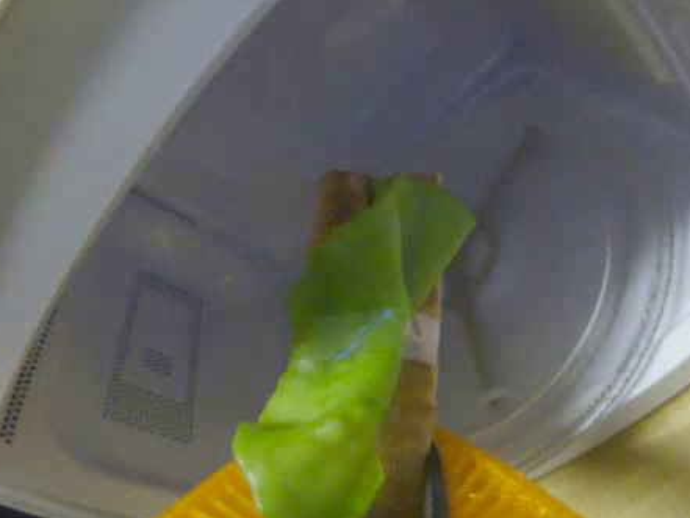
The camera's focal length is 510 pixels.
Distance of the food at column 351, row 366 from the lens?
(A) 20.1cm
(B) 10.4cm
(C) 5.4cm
B
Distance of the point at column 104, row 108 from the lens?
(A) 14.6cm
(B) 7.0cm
B
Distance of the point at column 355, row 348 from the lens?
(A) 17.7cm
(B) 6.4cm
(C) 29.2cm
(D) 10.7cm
D
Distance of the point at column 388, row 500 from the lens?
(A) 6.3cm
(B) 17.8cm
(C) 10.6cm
C
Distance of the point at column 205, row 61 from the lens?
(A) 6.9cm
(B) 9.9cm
A
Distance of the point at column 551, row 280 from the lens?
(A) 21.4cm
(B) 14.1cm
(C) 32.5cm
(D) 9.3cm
A
